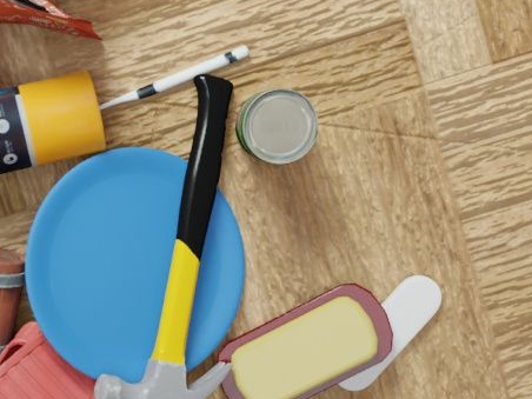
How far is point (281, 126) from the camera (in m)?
0.95
